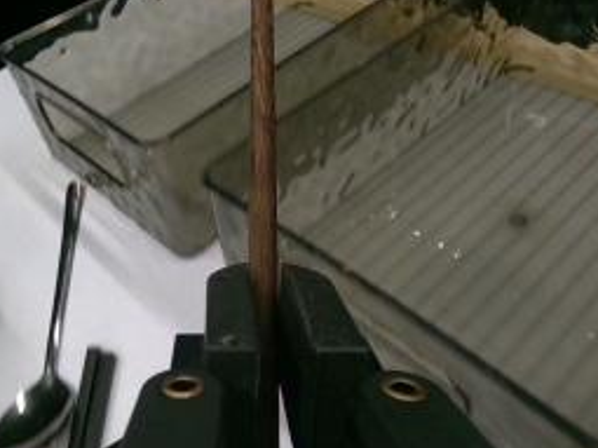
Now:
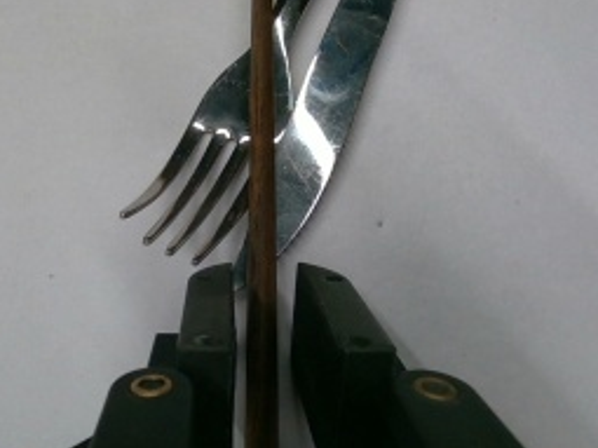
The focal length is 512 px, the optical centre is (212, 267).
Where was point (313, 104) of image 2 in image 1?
out of view
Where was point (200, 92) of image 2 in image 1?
out of view
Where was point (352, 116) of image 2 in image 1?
out of view
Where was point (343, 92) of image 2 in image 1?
out of view
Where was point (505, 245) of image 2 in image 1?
out of view
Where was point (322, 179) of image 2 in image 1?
out of view
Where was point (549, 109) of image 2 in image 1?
out of view
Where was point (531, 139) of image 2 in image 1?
out of view
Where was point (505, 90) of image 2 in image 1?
out of view
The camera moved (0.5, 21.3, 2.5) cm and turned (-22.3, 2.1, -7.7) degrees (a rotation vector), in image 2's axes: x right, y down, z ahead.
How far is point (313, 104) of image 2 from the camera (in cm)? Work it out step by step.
Same point in image 1: out of view, so can't triangulate
Depth ≈ 12.7 cm
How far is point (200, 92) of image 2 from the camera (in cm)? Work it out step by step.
Same point in image 1: out of view, so can't triangulate
Depth ≈ 13.2 cm
